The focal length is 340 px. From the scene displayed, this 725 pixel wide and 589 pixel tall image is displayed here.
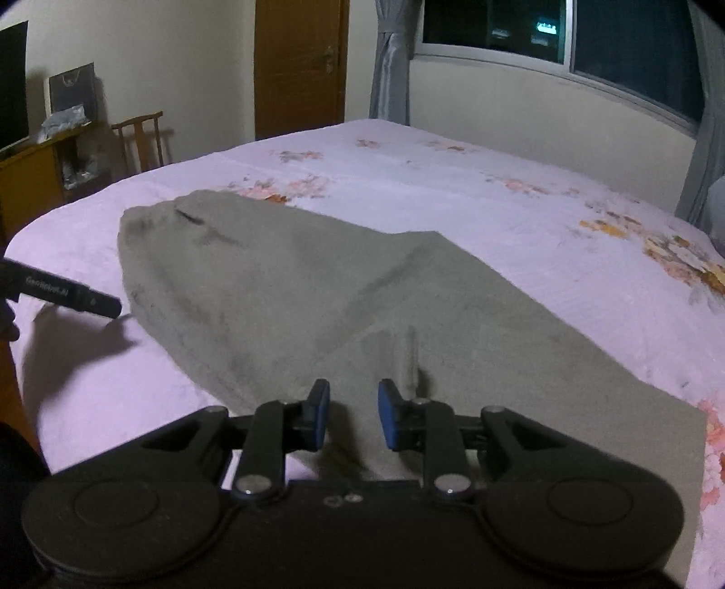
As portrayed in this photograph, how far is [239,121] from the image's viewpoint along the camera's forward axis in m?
2.15

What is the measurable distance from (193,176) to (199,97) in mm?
1865

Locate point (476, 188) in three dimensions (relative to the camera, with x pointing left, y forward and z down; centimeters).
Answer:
(-21.0, 55.3, -22.0)

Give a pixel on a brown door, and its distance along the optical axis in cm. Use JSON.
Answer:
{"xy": [299, 68], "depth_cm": 173.6}

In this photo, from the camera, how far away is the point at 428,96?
1.48 m

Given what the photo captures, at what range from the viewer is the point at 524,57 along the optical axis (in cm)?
113.6

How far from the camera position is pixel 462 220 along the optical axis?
1.372ft

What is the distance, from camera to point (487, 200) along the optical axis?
49.5 centimetres

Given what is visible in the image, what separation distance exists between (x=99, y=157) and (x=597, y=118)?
2578 millimetres

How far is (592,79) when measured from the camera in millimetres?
1006

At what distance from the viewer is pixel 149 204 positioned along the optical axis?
464 millimetres

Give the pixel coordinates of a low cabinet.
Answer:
(27,177)

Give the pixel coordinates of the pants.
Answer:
[317, 295]

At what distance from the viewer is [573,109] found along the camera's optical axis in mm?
1122

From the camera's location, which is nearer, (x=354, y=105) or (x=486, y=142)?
(x=486, y=142)

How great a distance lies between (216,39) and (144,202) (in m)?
2.16

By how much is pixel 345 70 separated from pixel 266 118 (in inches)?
29.18

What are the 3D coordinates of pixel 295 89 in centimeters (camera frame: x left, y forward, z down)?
(41.2, 183.8, -144.5)

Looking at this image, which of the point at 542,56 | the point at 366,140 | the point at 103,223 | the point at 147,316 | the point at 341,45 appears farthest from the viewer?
the point at 341,45

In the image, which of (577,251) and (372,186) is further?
(372,186)
